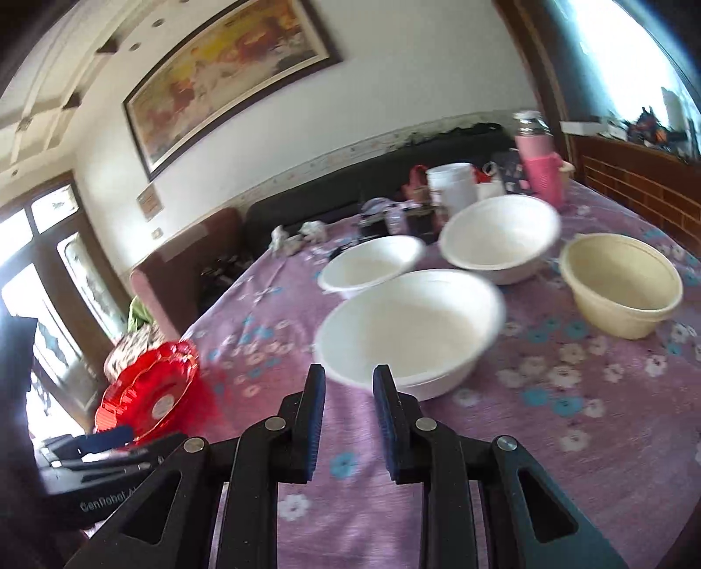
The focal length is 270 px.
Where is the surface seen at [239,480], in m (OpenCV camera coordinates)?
(-0.026, 0.044, 0.052)

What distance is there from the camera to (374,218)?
1.540 ft

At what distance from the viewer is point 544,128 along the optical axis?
11.07 inches

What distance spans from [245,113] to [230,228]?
865mm

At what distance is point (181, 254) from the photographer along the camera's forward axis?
129.8cm

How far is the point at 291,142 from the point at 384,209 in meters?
1.48

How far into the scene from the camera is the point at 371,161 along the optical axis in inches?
56.69

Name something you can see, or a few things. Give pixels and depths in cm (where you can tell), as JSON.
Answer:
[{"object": "pink flask", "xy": [539, 162], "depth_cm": 30.9}, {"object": "cream bowl", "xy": [622, 285]}]

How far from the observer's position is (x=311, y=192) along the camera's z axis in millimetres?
1556

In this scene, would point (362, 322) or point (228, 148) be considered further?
point (228, 148)

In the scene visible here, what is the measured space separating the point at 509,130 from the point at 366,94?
0.96 meters

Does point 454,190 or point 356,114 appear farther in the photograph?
point 356,114

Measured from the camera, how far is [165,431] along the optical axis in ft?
0.76

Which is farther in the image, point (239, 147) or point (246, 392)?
point (239, 147)

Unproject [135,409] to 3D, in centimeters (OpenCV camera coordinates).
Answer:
(-32.5, 16.5, 29.5)

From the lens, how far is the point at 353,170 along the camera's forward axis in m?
1.47

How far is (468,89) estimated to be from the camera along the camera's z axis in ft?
3.83

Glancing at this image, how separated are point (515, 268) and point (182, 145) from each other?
93.38 inches
